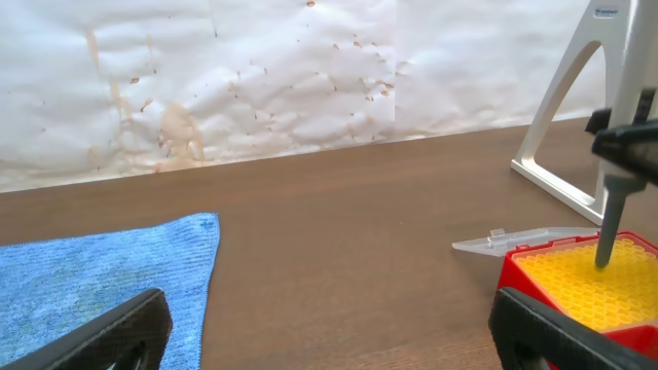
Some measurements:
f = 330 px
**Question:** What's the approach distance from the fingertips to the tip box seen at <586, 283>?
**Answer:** 13.1 cm

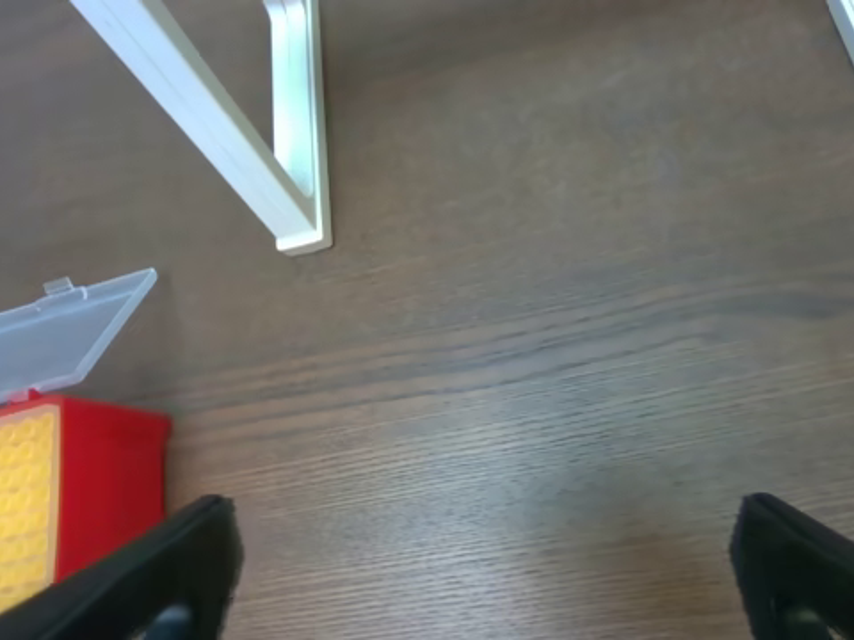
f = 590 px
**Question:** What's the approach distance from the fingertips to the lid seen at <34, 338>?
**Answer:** 20.1 cm

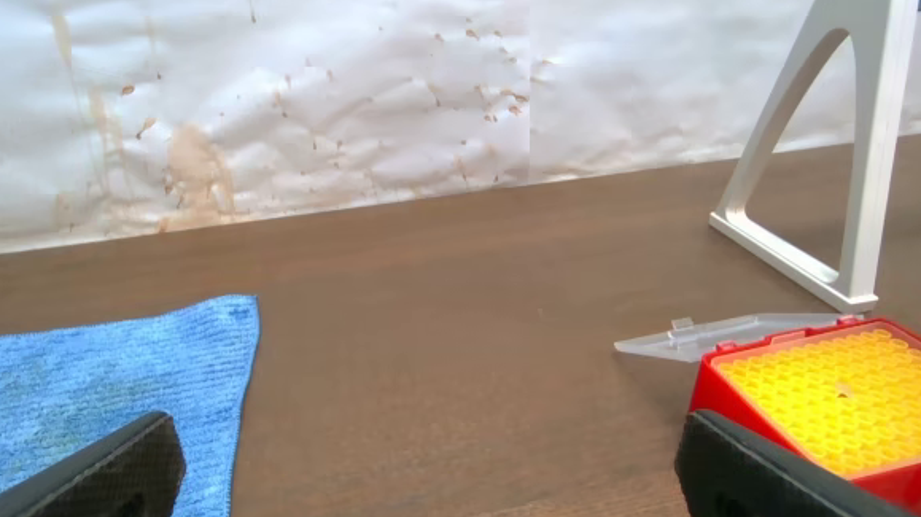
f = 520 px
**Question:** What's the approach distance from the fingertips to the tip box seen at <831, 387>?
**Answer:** 14.3 cm

